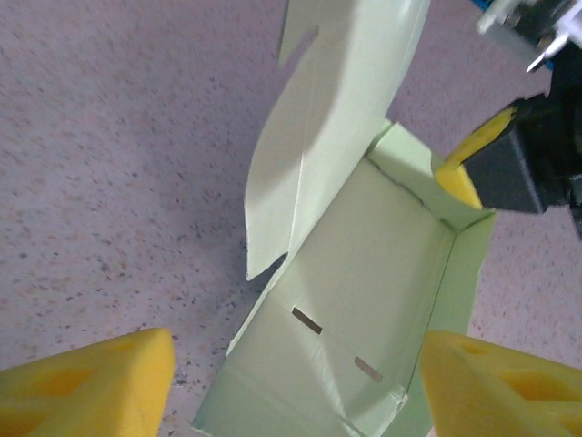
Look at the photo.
What distance is the point at column 238, row 339 from the camera at (inches)? Use a full sentence.

From where the picture was taken, the point at column 238, row 339 is about 7.7 in away.

How far away from the viewer does the point at column 162, row 126 sit (inches)? Use a full sentence.

In camera coordinates, the point at column 162, row 126 has a depth of 9.8 in.

Depth-wise, which is further back, the point at column 423, row 208 or the point at column 75, row 204? Use a full sentence.

In terms of distance to the camera, between the point at column 423, row 208 and the point at column 75, row 204 the larger belongs to the point at column 423, row 208.

How far away from the viewer does the point at column 480, row 117 sit (inches)? Use a full sentence.

The camera is separated from the point at column 480, row 117 by 15.7 in.

Camera-to-point at column 92, row 258 range (inches)? Use a full sentence.

The z-distance from the camera to the point at column 92, row 258 is 7.6 in.

Give me the range from the camera to the point at column 417, row 153. Use inches. Use a full sentence.

As far as I can tell, the point at column 417, row 153 is 10.2 in from the camera.

Checking: how far is the point at column 162, row 126 from the point at column 238, row 339 (inches)? Use a full sentence.

The point at column 162, row 126 and the point at column 238, row 339 sit about 6.1 in from each other.

